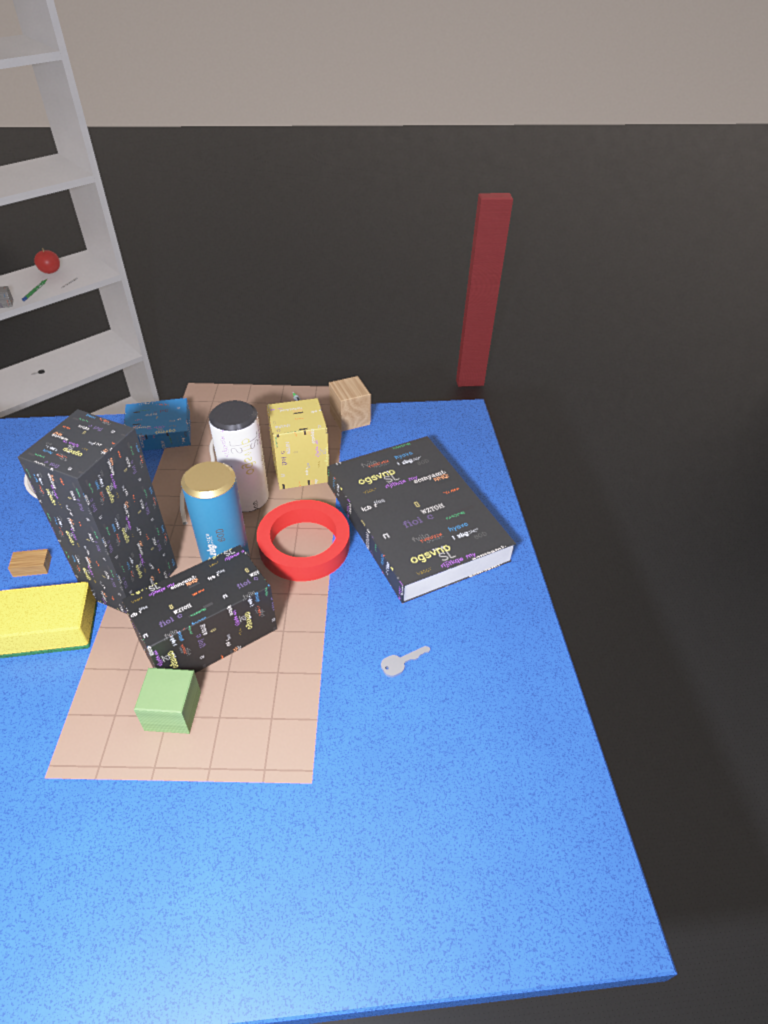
In terms of distance to the camera, which is greater: the can located at <214, 508> or the spot at pixel <363, 389>?
the spot at pixel <363, 389>
Which one is closer up, the spot at pixel <535, 829> or the key located at <399, 662>?
the spot at pixel <535, 829>
i need the depth for the spot at pixel <577, 410>
~2402 mm
Which is more close to camera, the block located at <30, 562> or the spot at pixel <288, 290>?
the block located at <30, 562>
Measure how far the can located at <214, 508> and the spot at pixel <224, 1013> are from each other.
~408 mm
What distance is the spot at pixel <205, 723> from the camera at?
~628 mm
In this picture, how far from the camera is the spot at pixel <224, 1013>?
~477 mm
Check whether the distance from the camera to the spot at pixel <455, 472> exceeds 1000 mm.
no
